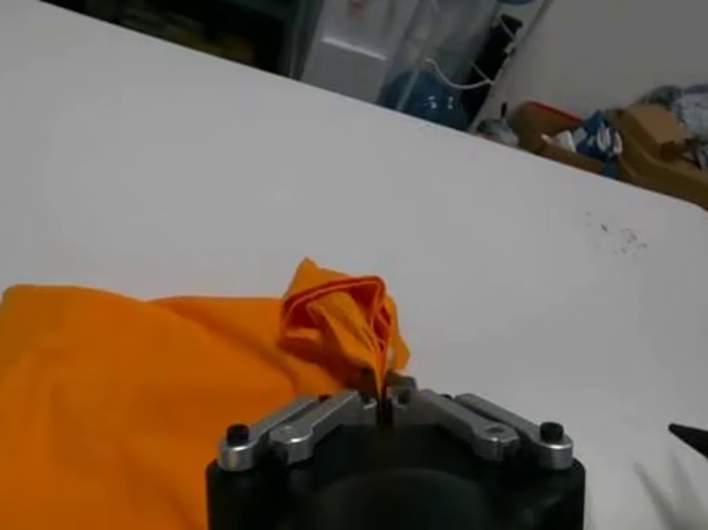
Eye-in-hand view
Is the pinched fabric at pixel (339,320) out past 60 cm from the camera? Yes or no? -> no
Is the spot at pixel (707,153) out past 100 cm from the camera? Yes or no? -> yes
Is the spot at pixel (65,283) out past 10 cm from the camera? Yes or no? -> yes
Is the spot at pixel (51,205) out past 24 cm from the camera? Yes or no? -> yes
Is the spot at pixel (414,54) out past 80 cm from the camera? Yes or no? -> yes
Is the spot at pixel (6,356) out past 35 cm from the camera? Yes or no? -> no
